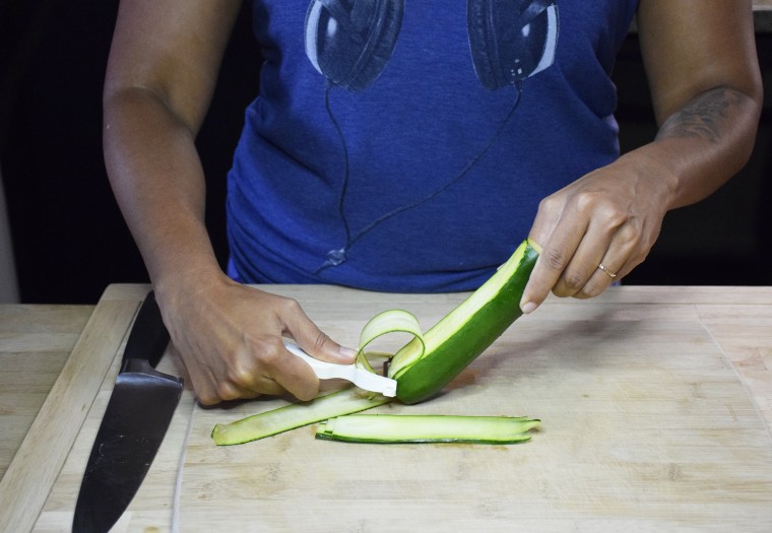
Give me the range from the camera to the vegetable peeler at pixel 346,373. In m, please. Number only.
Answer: 1.019
